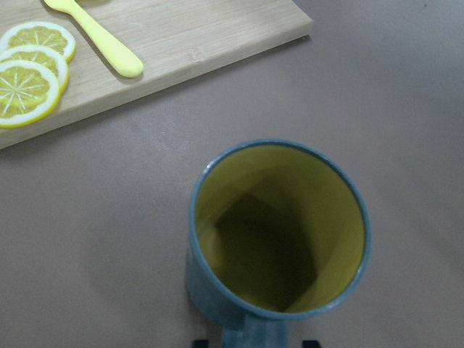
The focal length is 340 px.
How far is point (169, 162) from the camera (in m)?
0.262
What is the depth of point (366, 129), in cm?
31.4
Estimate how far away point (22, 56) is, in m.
0.258
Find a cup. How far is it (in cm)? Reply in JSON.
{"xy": [279, 237], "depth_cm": 23.5}
